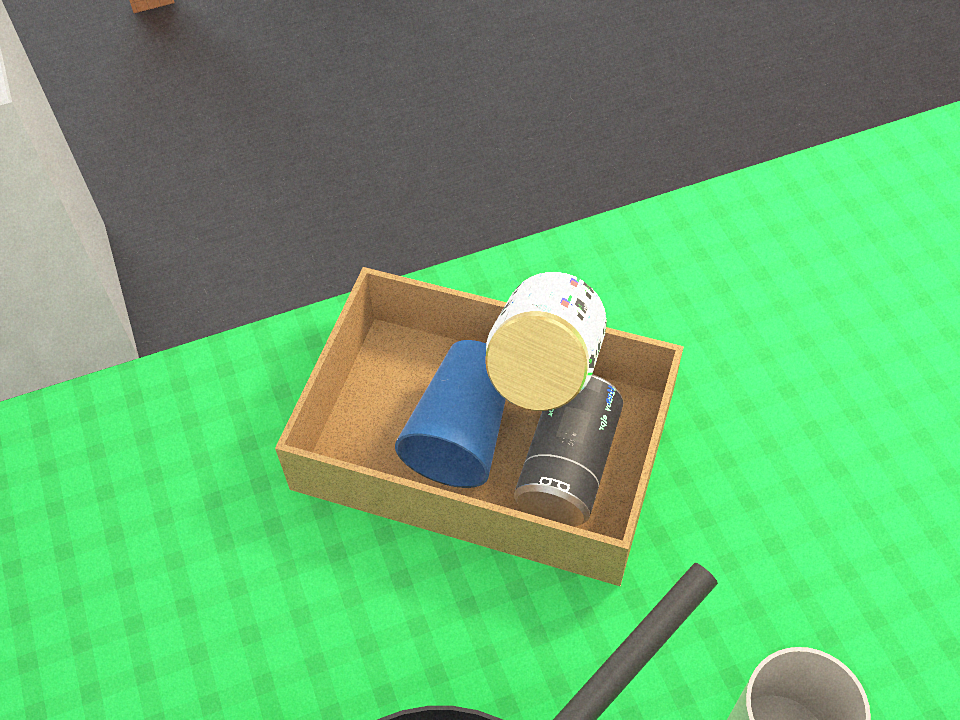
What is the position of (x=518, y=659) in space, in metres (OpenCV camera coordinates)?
(0.031, 0.241, 0.902)

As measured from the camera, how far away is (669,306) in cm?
109.3

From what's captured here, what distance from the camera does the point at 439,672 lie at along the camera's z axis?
0.90 m

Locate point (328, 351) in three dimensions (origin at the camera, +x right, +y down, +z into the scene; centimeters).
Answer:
(-13.3, -0.7, 98.1)

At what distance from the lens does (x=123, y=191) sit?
243.7cm

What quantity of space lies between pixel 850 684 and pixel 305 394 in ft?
1.59

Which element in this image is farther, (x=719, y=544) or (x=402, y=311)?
(x=402, y=311)

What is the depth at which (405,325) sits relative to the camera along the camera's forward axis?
3.546 ft

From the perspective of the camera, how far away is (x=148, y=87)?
8.585 ft

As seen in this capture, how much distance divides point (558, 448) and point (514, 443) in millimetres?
86

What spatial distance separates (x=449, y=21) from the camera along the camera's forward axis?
272.2 centimetres

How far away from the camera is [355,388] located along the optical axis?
41.14 inches

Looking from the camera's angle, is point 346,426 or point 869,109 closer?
point 346,426

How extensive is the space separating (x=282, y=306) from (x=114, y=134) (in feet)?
2.14

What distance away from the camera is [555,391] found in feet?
2.92

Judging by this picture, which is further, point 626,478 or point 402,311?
point 402,311

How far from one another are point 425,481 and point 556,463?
132mm
